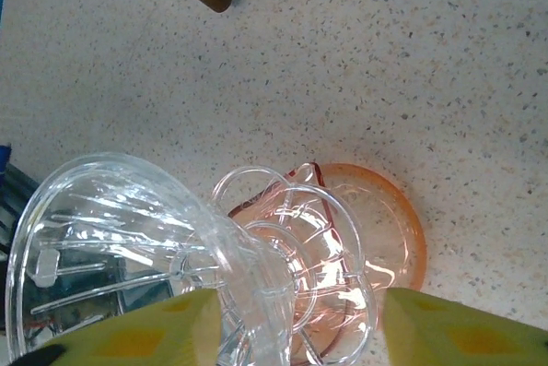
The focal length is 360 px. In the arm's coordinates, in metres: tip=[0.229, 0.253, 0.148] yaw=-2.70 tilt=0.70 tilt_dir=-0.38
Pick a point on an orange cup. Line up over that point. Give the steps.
Orange cup: at (396, 242)
Where the gripper would land: (416, 236)
Gap right in the image: about -0.012 m
Gap up in the image: about -0.004 m
Image right, in the arm's axes = (cos(yaw), sin(yaw)) = (cos(-2.70), sin(-2.70)) = (-0.904, -0.427)
Image up, in the arm's axes = (-sin(yaw), cos(yaw)) = (0.427, -0.904)
Move = gap right * image right + gap up * image up = -0.012 * (-0.904, -0.427) + (-0.004) * (0.427, -0.904) = (0.009, 0.009) m
Goal = tip + move = (0.229, 0.253) + (0.009, 0.009) = (0.238, 0.262) m
Length of the move = sqrt(0.009^2 + 0.009^2) = 0.013 m
Lined up already (within 0.02 m)? 0.013 < 0.02, so yes
